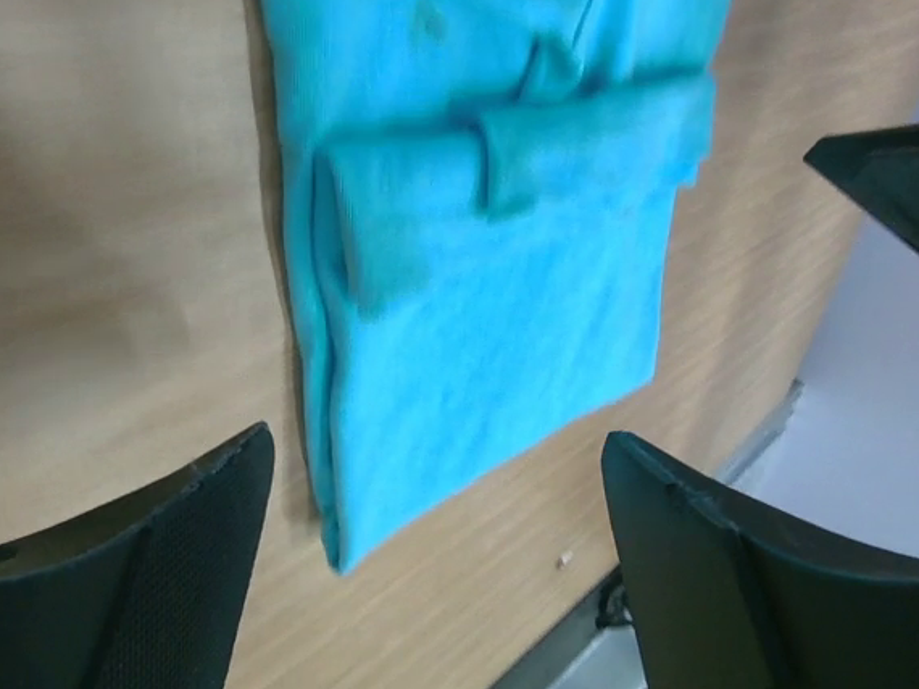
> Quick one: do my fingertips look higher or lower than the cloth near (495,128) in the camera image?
Lower
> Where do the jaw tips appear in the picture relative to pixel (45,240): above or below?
Below
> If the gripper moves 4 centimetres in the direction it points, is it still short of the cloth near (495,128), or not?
Yes
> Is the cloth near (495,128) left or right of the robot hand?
Right
